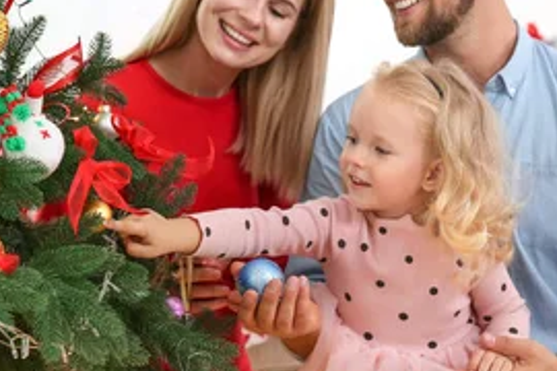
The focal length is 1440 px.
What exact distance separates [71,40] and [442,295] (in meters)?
2.69

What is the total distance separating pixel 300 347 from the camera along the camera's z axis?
213 cm

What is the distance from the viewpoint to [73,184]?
66.6 inches

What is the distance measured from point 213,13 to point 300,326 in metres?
0.77

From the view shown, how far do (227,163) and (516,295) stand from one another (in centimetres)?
73

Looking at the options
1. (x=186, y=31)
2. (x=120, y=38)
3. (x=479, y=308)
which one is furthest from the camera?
(x=120, y=38)

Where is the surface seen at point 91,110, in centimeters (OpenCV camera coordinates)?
(-24, -10, 188)

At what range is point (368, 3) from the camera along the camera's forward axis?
4.84 metres

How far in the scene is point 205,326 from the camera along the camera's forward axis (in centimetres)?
200

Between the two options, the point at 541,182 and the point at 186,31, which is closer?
the point at 541,182

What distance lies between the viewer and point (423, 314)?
2087 millimetres

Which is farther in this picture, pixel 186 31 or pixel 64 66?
pixel 186 31

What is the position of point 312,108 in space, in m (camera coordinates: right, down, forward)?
(0.06, -0.14, 2.64)

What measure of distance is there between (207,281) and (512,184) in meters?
0.49

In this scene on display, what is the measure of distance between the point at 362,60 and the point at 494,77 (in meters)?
2.45

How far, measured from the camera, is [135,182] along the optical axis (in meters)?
1.92

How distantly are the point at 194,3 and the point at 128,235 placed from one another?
97cm

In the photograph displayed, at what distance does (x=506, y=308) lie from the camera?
2120 mm

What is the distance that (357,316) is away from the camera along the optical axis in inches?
83.1

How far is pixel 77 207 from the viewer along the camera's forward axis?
1.69m

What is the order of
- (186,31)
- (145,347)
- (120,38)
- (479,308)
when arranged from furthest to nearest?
(120,38), (186,31), (479,308), (145,347)

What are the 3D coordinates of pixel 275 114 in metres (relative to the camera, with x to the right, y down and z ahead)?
(-0.01, -0.13, 2.65)

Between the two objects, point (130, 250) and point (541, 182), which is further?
point (541, 182)
